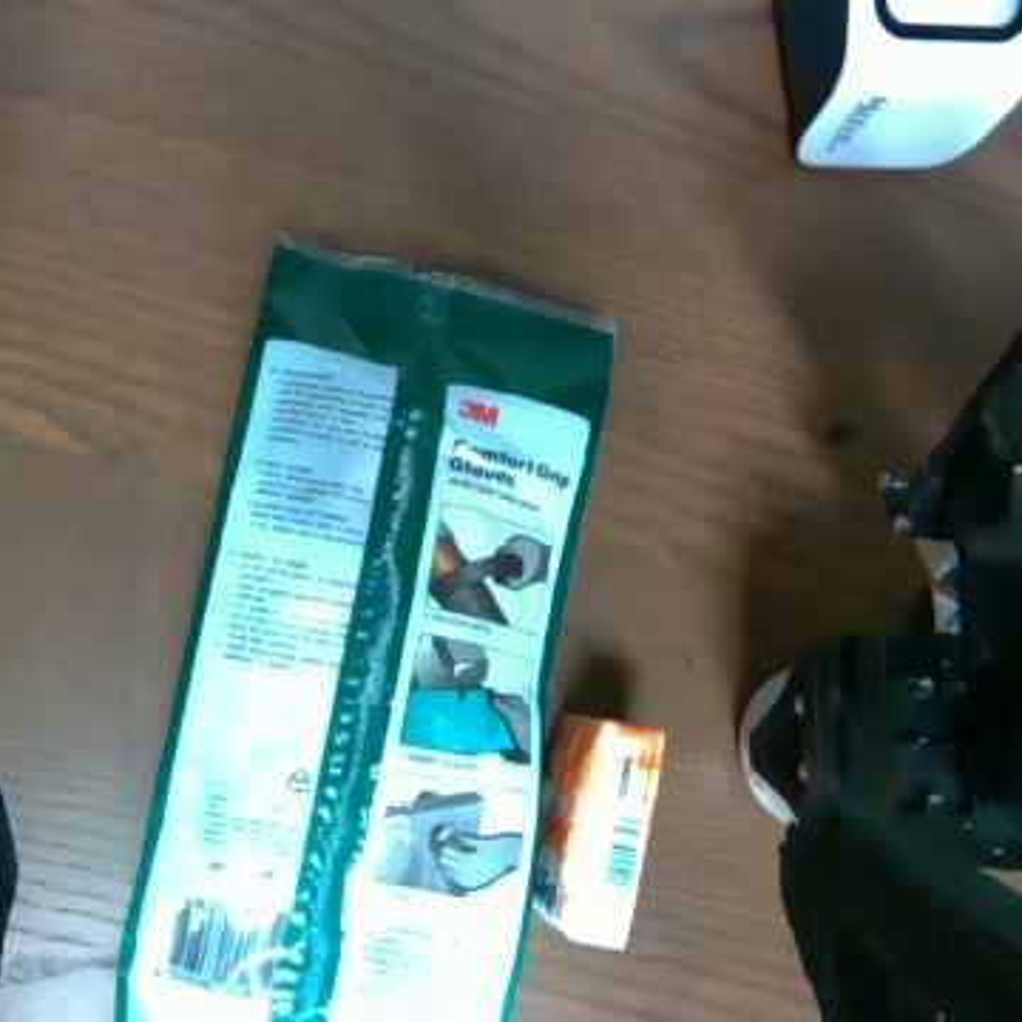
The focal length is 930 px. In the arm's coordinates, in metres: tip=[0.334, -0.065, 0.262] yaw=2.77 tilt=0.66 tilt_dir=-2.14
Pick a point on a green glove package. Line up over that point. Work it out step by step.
Green glove package: at (333, 889)
Going straight down, the gripper lands at: (287, 732)
Error right in the image ~ 0.017 m
Error up in the image ~ -0.051 m
Image right, in the arm's axes = (cos(yaw), sin(yaw)) = (cos(2.77), sin(2.77)) = (-0.932, 0.363)
Image up, in the arm's axes = (-sin(yaw), cos(yaw)) = (-0.363, -0.932)
Move = error right * image right + error up * image up = 0.017 * (-0.932, 0.363) + (-0.051) * (-0.363, -0.932) = (0.003, 0.054) m
Goal = tip + move = (0.334, -0.065) + (0.003, 0.054) = (0.337, -0.011) m
Distance to move = sqrt(0.003**2 + 0.054**2) = 0.054 m
Already lined up (within 0.02 m)? 0.054 >= 0.02, so no
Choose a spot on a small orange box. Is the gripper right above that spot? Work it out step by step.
Small orange box: at (603, 776)
Going straight down, the gripper lands at: (287, 732)
Error right in the image ~ 0.110 m
Error up in the image ~ -0.014 m
Image right, in the arm's axes = (cos(yaw), sin(yaw)) = (cos(2.77), sin(2.77)) = (-0.932, 0.363)
Image up, in the arm's axes = (-sin(yaw), cos(yaw)) = (-0.363, -0.932)
Move = error right * image right + error up * image up = 0.110 * (-0.932, 0.363) + (-0.014) * (-0.363, -0.932) = (-0.097, 0.053) m
Goal = tip + move = (0.334, -0.065) + (-0.097, 0.053) = (0.237, -0.012) m
Distance to move = sqrt((-0.097)**2 + 0.053**2) = 0.111 m
Lined up (within 0.02 m)? 0.111 >= 0.02, so no
